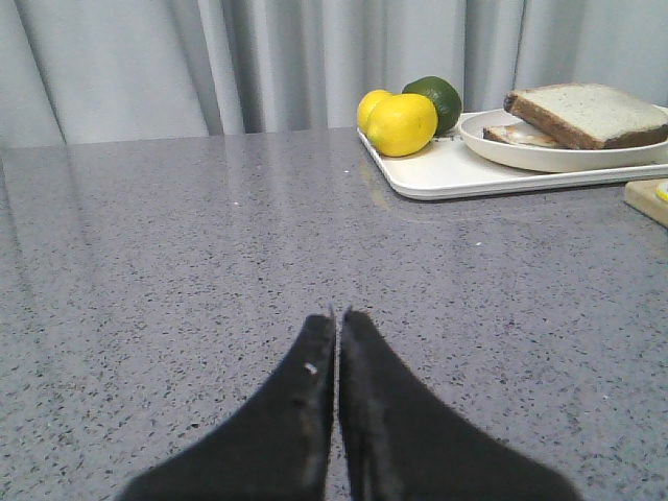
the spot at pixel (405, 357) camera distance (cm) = 23.8
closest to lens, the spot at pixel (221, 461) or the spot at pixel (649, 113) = spot at pixel (221, 461)
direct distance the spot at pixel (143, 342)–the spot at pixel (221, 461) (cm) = 22.2
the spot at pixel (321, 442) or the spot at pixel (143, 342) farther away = spot at pixel (143, 342)
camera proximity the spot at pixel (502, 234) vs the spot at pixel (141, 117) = spot at pixel (502, 234)
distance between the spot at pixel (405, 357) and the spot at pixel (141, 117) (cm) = 56.5
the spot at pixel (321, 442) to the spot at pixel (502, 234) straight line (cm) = 30.5
